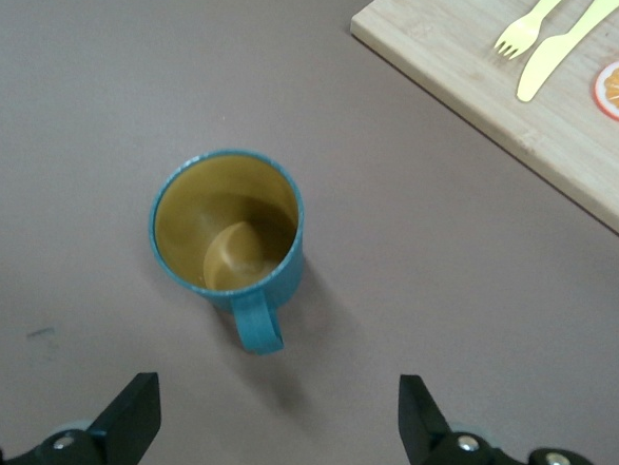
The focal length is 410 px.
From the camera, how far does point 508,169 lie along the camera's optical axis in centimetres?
33.2

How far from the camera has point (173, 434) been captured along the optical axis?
0.265 metres

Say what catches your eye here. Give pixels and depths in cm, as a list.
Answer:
- cup (230,235): 31.2 cm

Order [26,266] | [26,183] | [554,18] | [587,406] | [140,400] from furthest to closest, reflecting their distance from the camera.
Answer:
[554,18] > [26,183] > [26,266] > [587,406] > [140,400]

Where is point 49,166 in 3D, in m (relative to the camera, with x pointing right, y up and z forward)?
(-0.219, 0.056, 0.340)

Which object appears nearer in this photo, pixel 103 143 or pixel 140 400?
pixel 140 400

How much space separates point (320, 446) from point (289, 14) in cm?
37.4

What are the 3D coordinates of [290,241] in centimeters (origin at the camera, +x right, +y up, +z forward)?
(-1.4, -0.7, 31.0)

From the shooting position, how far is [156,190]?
330mm

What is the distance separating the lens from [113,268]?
30.7cm

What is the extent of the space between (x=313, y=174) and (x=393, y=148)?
71 mm

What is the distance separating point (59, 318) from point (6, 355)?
1.66 inches

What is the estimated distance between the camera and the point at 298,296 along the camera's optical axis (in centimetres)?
29.8

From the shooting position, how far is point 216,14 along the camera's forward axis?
1.302ft

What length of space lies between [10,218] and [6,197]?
0.80 inches

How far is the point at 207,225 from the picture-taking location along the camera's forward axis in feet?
0.952

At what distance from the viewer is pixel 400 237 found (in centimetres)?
31.3

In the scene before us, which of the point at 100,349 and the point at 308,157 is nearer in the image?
the point at 100,349
